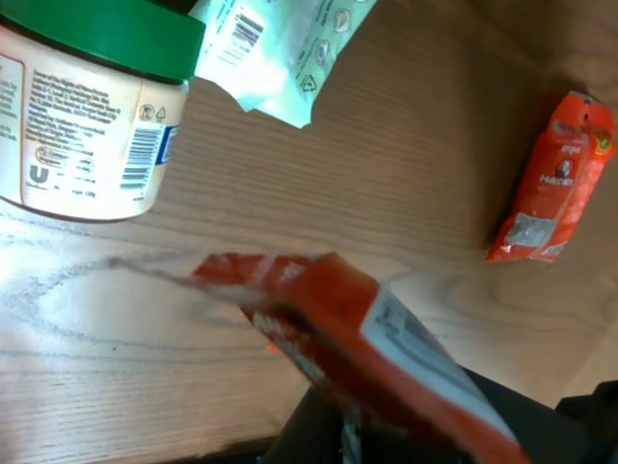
The estimated distance from the surface at (178, 409) to the surface at (148, 320) is 94 mm.
Looking through the camera, the surface at (38, 84) is about 149 mm away.
The surface at (148, 320) has a depth from the camera of 290 mm.
Seen from the camera, the surface at (178, 409) lies at a depth of 342 mm.
The depth of the surface at (491, 303) is 475 mm.
